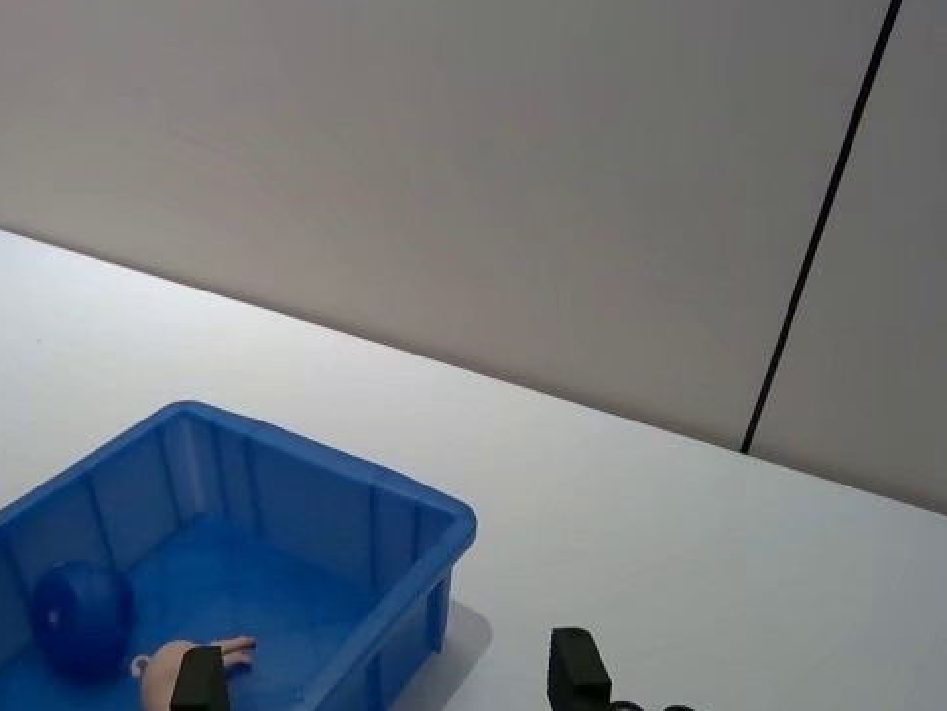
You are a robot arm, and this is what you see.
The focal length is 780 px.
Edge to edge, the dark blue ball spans 0.042m.
